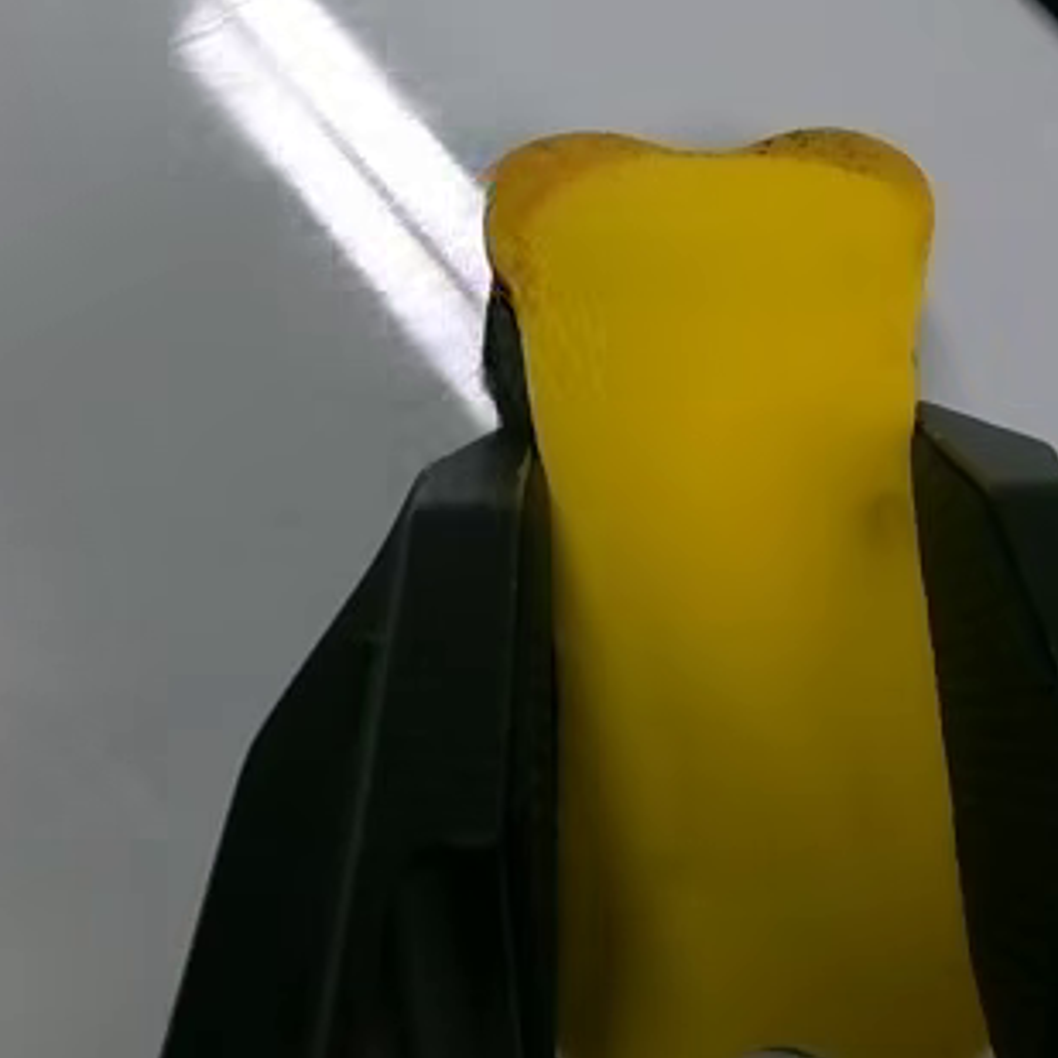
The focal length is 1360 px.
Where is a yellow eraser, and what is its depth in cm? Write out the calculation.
Location: (727, 655)
Opposite edges: (706, 153), (762, 1049)
Span in the image = sqrt((762 - 706)^2 + (1049 - 153)^2) = 898 px
Actual span ≈ 6.1 cm
Distance = focal length * actual span / span in the image = 1360 * 6.1 / 898 = 9.2 cm
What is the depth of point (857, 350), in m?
0.097
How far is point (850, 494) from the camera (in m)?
0.094
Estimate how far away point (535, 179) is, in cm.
10.0
